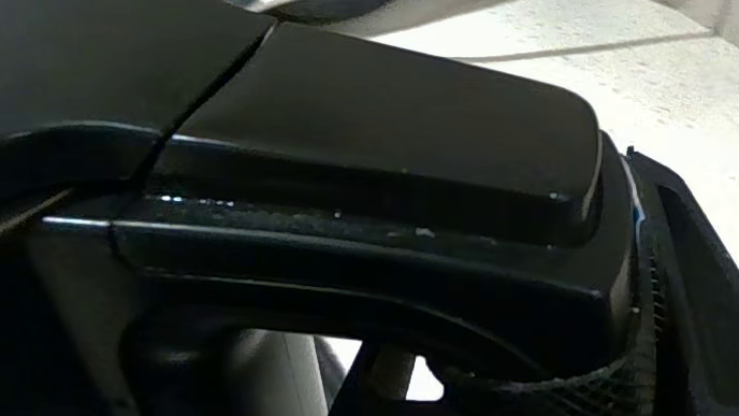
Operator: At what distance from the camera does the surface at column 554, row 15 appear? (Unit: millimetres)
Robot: 486 mm
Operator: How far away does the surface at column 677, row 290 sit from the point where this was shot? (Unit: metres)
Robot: 0.085 m
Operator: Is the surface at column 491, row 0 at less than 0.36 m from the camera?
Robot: No
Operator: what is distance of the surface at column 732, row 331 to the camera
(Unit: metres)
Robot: 0.079 m
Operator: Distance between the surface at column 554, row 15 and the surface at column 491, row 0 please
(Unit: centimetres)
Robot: 4.8 cm
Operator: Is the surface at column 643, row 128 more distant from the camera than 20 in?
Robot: No
